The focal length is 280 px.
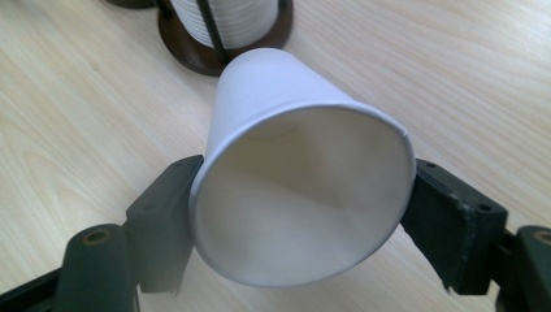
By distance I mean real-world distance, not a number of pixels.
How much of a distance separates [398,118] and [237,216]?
0.149 meters

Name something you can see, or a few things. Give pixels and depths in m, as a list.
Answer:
- white paper cup (299,176): 0.121 m

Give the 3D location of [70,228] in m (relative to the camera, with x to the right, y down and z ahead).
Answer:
(-0.139, 0.049, 0.192)

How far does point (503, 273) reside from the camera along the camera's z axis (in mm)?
65

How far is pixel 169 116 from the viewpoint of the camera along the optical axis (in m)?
0.208

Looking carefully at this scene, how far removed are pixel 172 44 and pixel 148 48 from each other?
2.7cm

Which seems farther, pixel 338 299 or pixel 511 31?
pixel 511 31

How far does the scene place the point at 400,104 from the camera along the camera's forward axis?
0.200 m

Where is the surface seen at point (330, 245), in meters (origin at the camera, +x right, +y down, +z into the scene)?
(0.019, 0.030, 0.097)

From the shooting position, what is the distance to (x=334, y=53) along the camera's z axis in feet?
0.701

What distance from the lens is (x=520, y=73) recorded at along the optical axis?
0.661 feet

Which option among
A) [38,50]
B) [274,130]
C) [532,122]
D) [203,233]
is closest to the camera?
[203,233]

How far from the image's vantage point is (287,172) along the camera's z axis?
0.411 feet

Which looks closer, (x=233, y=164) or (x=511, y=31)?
(x=233, y=164)

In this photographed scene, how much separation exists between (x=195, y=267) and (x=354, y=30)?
0.678ft

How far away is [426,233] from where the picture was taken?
0.082 metres

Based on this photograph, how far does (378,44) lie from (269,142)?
0.423ft

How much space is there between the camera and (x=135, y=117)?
0.210 metres
